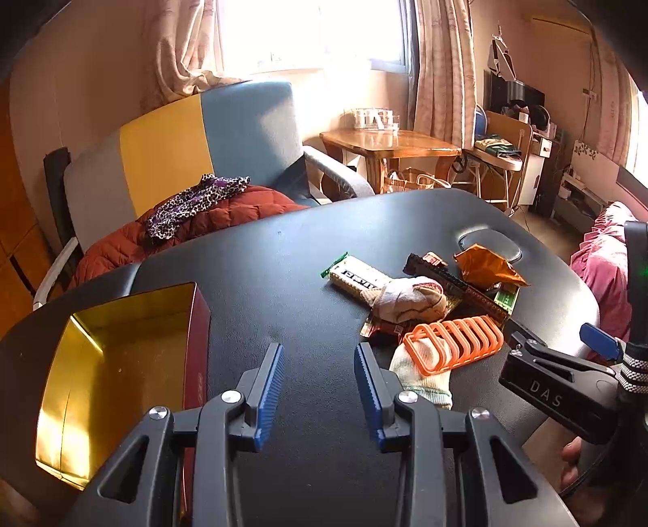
[request] For this photo, is the rack at <454, 341> or the wooden table at <389, 142> closer to the camera? Use a full sentence.
[reply] Comparing the rack at <454, 341> with the wooden table at <389, 142>, the nearer to the camera is the rack.
[request] For the armchair at <182, 154> and point <155, 293>, whose distance to the camera is larger? Use a full sentence.
[reply] Looking at the armchair at <182, 154> and point <155, 293>, the one further back is the armchair at <182, 154>.
[request] Point <431, 226> — depth? Use a full sentence.
[reply] The depth of point <431, 226> is 45.7 cm.
